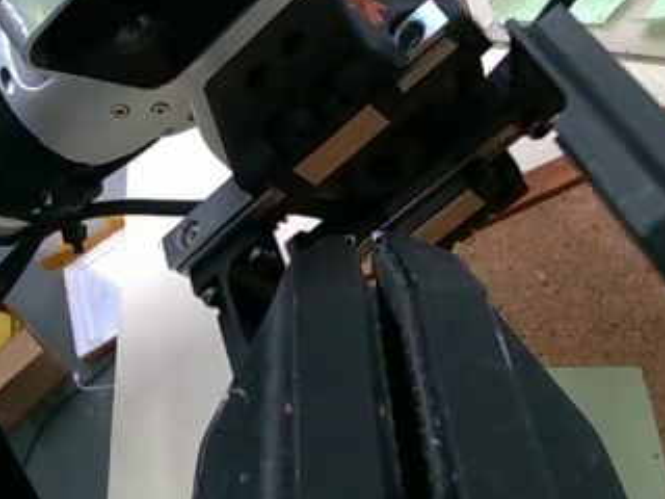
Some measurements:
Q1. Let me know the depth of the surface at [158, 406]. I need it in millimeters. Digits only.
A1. 345

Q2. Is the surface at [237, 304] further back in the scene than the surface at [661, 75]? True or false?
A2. false

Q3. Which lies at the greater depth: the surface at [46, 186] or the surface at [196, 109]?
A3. surface at [46, 186]

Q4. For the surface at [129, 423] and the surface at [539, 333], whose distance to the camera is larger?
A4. surface at [129, 423]

